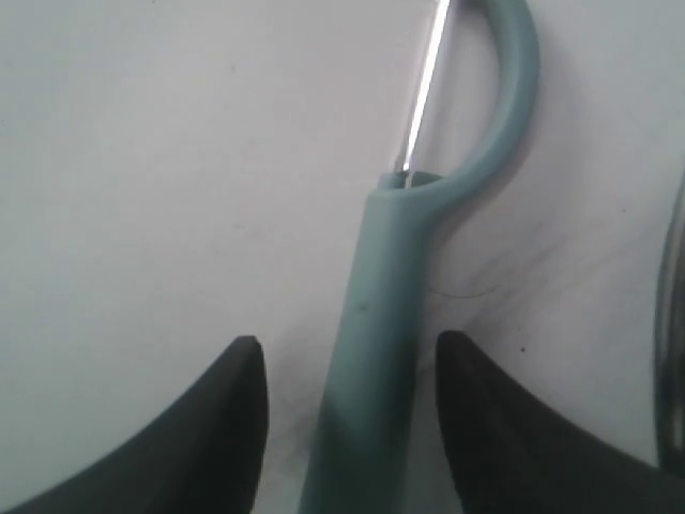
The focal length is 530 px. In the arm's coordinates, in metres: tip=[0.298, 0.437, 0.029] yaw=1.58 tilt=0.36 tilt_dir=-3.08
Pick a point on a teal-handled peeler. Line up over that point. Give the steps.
Teal-handled peeler: pixel (375, 354)
Where the gripper would land: (348, 382)
Gap right in the picture: about 0.005 m
Gap up in the picture: about 0.007 m
Picture right, in the arm's axes = (cos(yaw), sin(yaw)) = (cos(1.58), sin(1.58)) = (-0.009, 1.000)
Picture up, in the arm's axes = (-sin(yaw), cos(yaw)) = (-1.000, -0.009)
Move = gap right * picture right + gap up * picture up = 0.005 * (-0.009, 1.000) + 0.007 * (-1.000, -0.009) = (-0.007, 0.005) m
Target = tip + move = (0.298, 0.437) + (-0.007, 0.005) = (0.291, 0.442) m
Distance to move = sqrt((-0.007)^2 + 0.005^2) = 0.009 m
Lined up before the move (within 0.02 m)? 0.009 < 0.02, so yes
